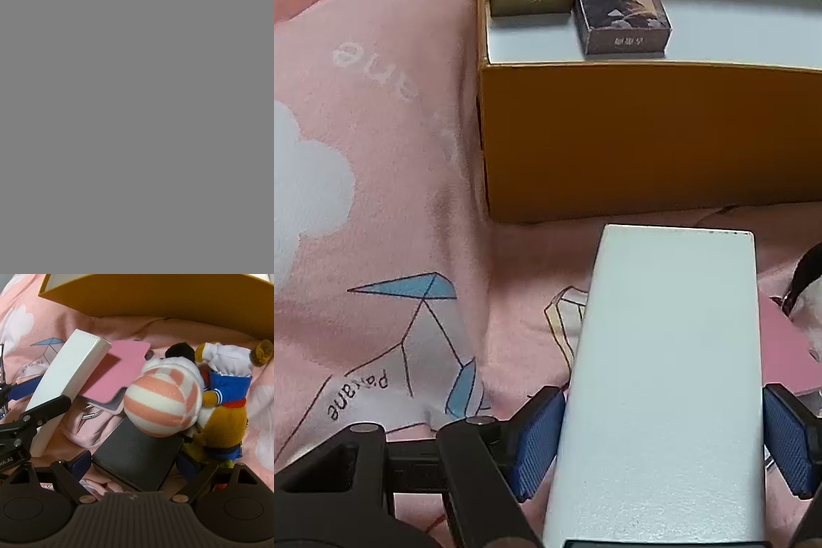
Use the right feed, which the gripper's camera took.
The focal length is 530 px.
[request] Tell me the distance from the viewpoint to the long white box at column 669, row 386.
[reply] Around 5.2 in
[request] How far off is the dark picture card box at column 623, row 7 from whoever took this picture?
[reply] Around 12.7 in
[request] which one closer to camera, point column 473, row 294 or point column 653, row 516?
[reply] Point column 653, row 516
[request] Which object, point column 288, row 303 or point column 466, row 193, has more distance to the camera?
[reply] Point column 466, row 193
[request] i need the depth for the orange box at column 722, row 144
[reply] Around 9.0 in
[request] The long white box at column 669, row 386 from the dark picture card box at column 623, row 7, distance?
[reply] Around 11.1 in
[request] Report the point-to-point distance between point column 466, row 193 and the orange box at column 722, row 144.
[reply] Around 4.8 in
